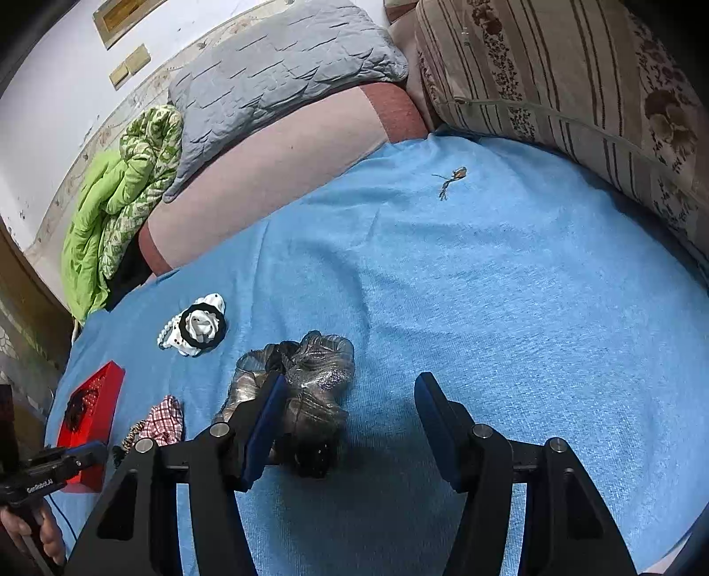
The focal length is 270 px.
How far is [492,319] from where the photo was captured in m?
0.17

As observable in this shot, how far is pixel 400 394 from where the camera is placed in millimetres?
161

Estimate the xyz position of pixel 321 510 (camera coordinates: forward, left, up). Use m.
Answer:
(0.126, 0.016, -0.120)

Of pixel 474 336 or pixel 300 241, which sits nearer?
pixel 474 336

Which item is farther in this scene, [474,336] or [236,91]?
[236,91]

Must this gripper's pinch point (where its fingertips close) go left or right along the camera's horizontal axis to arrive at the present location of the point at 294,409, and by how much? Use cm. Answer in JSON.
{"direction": "left", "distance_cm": 3.0}

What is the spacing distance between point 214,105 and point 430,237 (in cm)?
58.6

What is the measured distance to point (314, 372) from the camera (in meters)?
0.14

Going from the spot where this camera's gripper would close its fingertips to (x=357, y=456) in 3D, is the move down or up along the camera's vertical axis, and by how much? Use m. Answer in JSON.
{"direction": "down", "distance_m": 0.053}

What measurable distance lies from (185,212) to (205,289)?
0.934 feet

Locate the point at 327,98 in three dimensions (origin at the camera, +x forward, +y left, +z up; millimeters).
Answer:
(475, 50, 461)

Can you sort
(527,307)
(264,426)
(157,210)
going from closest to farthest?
1. (264,426)
2. (527,307)
3. (157,210)

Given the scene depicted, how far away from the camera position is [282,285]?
1.010 feet

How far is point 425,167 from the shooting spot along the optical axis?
1.219ft

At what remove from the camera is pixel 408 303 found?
20.9cm

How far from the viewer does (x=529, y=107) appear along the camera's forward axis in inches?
8.93

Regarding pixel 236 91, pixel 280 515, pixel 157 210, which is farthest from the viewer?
pixel 157 210

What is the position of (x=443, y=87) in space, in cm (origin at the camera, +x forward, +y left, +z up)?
(37.0, -17.7, 41.3)

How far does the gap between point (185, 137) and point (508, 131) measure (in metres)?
0.65

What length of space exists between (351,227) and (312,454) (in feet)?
0.88

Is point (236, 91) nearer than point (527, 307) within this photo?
No

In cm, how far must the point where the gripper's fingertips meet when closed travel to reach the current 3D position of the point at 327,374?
1.9

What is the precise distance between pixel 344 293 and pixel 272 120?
500 millimetres

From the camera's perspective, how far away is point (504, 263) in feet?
0.63

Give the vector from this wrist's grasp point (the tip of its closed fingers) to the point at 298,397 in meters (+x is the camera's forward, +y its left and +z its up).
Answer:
(0.004, 0.028, -0.011)

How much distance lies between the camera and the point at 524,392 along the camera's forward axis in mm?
124

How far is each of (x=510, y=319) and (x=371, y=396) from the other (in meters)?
0.11
